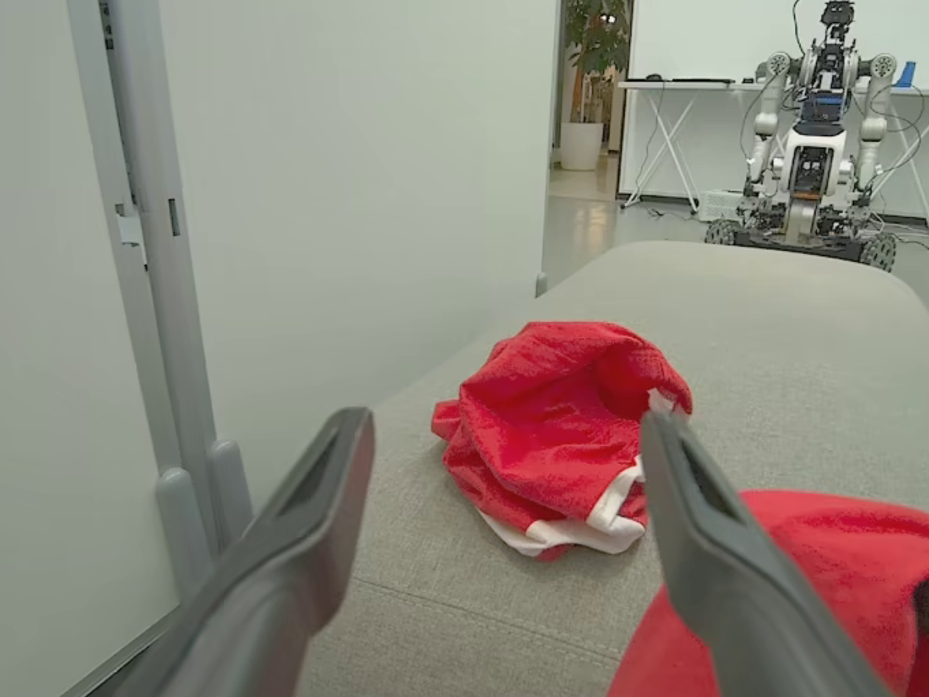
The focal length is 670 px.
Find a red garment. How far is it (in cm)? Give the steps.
Pixel: (536, 426)
Edge pixels: (489, 522), (657, 349)
Apparent span = sqrt((657 - 489)^2 + (522 - 349)^2) = 241 px
Actual span ≈ 14.3 cm
Distance = focal length * actual span / apparent span = 670 * 14.3 / 241 = 39.8 cm
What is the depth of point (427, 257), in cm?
104.4
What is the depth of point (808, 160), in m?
2.23
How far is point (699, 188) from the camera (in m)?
3.76
